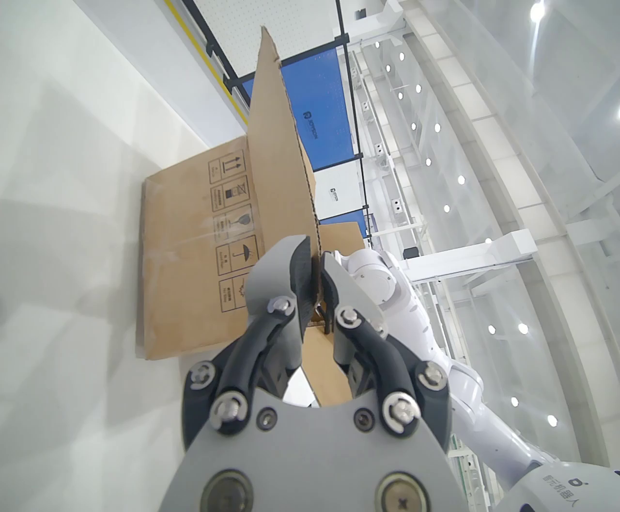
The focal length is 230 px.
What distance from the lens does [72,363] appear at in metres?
0.193

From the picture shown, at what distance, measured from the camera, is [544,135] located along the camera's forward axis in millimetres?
3506

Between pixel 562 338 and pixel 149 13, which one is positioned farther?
pixel 562 338

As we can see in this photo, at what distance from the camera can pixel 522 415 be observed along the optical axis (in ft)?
14.650

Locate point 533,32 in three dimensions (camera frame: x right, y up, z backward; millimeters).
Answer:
(3454, 3558, -3107)

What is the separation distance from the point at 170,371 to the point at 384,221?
6425mm

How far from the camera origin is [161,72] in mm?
1271

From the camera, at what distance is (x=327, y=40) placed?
73.52 inches

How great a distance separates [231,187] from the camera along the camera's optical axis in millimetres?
275

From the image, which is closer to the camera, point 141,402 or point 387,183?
point 141,402

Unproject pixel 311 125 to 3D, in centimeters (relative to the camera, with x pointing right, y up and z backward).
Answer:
(-5.4, 146.5, -257.6)

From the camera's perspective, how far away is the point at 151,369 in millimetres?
266

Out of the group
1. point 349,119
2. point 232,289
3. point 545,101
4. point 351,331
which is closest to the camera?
point 351,331

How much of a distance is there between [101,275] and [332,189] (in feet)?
11.676

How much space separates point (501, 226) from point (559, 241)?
0.969 metres

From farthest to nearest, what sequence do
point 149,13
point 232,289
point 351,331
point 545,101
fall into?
point 545,101, point 149,13, point 232,289, point 351,331

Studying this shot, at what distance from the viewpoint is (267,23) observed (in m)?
1.721

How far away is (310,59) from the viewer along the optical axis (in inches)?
78.15

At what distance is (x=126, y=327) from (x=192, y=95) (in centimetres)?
186.2

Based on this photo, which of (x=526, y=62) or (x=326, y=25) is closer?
(x=326, y=25)

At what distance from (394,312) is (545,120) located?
5235 mm

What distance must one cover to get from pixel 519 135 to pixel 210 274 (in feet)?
18.873

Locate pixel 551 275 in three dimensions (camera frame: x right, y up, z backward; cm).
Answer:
(394.7, -33.3, -363.9)
